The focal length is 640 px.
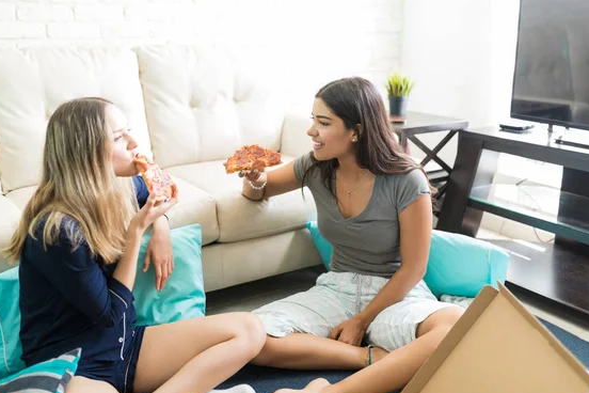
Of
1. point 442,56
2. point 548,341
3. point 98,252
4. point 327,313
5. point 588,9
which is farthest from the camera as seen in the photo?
point 442,56

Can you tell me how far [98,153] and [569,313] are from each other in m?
1.90

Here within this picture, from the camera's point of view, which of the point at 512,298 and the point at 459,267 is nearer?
the point at 512,298

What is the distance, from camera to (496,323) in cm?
142

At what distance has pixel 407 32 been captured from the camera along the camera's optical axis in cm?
397

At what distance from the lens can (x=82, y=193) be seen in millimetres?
1581

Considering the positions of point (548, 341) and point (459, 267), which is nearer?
point (548, 341)

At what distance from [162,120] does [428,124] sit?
48.1 inches

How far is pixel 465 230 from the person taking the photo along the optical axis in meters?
2.96

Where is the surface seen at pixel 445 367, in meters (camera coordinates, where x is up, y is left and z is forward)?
(-0.41, -0.36, 1.52)

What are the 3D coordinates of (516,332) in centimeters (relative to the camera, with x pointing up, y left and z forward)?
(-29, -47, 136)

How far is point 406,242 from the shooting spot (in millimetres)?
1968

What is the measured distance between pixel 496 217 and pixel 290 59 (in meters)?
1.44

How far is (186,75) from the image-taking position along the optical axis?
2.86m

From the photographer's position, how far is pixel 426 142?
12.6ft

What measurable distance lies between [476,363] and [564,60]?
169 cm

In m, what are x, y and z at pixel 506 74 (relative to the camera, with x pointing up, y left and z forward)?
(0.65, -1.12, 3.38)

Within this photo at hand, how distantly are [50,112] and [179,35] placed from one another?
35.3 inches

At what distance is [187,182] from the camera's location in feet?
8.42

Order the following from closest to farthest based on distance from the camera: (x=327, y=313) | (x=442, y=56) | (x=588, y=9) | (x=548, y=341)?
(x=548, y=341) → (x=327, y=313) → (x=588, y=9) → (x=442, y=56)

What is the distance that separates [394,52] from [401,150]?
213cm

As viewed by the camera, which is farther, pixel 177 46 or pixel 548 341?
pixel 177 46

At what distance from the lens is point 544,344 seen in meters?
1.27
